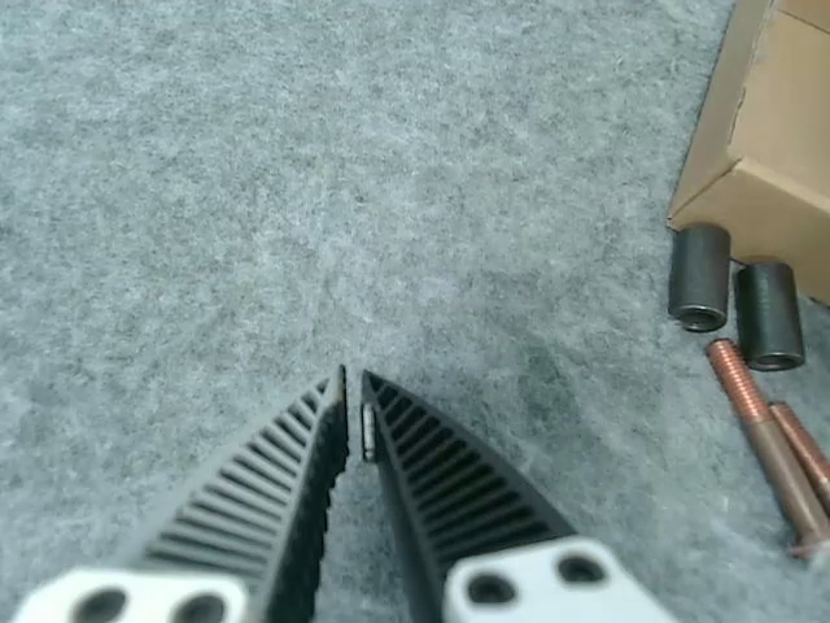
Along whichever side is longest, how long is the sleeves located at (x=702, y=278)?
3.8 cm
